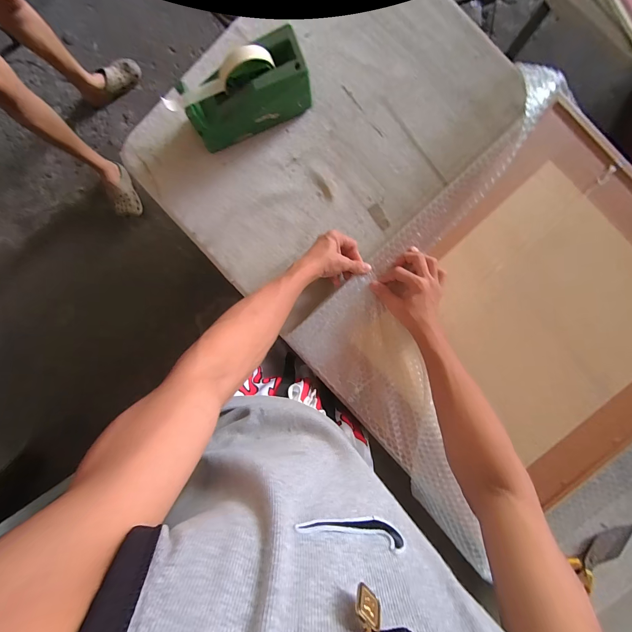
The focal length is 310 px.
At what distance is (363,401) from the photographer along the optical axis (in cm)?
52.3

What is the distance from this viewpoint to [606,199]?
487 millimetres

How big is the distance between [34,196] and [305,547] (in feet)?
6.371

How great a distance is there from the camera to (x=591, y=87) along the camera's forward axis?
1206 millimetres

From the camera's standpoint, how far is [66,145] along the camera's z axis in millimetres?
1045

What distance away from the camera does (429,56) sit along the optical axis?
524 millimetres

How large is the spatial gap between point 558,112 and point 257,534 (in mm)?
687

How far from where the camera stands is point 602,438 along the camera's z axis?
50.8 centimetres

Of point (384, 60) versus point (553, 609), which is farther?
point (384, 60)

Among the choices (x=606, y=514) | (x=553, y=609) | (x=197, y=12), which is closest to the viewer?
(x=553, y=609)

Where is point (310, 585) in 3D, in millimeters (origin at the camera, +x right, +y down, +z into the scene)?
(-3, 139, 157)

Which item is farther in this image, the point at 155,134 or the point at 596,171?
the point at 155,134

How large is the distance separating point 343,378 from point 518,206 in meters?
0.403

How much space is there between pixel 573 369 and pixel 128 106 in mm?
1826

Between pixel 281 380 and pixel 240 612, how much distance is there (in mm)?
399

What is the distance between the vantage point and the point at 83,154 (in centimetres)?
110.9

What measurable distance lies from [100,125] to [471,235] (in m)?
1.662

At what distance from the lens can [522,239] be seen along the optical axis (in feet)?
1.647

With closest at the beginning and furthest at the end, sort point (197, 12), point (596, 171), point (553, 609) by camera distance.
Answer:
1. point (553, 609)
2. point (596, 171)
3. point (197, 12)

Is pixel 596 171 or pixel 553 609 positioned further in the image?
pixel 596 171

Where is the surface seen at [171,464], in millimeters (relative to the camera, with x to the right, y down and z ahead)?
(-97, 100, 204)

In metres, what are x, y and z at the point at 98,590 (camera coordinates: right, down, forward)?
(-0.091, 0.115, 0.127)

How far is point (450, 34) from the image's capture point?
518mm
